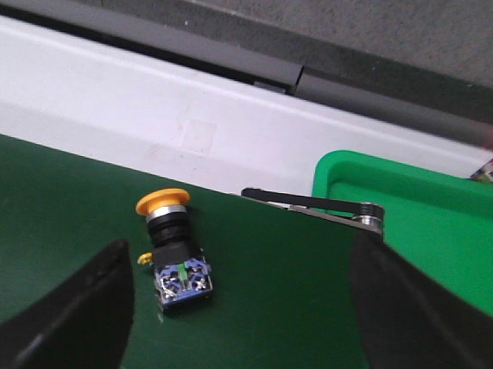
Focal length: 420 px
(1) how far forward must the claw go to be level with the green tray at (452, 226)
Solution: approximately 27.8 cm
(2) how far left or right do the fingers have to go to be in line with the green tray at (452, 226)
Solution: right: 20.9 cm
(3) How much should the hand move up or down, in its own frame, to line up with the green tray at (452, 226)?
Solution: down: 14.8 cm
